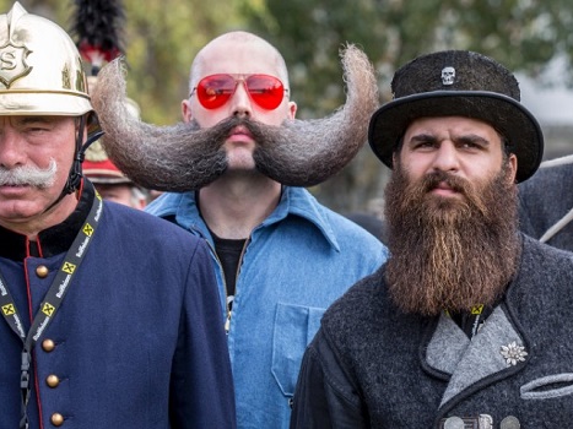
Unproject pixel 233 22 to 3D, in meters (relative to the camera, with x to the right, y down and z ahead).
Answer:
(-0.68, -2.50, 17.33)

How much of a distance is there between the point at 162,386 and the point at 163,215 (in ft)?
3.91

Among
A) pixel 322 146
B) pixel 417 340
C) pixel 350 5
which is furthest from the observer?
pixel 350 5

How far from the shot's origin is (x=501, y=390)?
11.7 ft

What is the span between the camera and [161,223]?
4.01 meters

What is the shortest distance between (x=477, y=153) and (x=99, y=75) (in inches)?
71.0

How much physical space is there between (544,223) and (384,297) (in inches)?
50.1

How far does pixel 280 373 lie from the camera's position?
14.5 ft

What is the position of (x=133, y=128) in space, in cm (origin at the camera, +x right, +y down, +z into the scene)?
(-57, -32, 501)

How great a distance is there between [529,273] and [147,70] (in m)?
14.1

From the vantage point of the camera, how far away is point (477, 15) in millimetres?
16087

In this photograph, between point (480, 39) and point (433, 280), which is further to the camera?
point (480, 39)

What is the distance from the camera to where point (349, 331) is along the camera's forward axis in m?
3.78

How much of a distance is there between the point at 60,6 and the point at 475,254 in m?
13.2

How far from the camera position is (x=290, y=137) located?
483 centimetres

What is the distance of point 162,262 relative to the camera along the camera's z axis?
153 inches

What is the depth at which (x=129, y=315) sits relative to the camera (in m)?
3.77

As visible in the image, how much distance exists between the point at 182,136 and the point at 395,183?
3.88 feet

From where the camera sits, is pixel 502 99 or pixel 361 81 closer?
pixel 502 99

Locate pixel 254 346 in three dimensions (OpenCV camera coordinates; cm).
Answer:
(-11, 44, 447)

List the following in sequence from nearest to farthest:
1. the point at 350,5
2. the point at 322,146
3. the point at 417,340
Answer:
the point at 417,340 → the point at 322,146 → the point at 350,5

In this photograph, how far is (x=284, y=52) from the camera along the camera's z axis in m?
15.6

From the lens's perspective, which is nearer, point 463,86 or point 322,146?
point 463,86
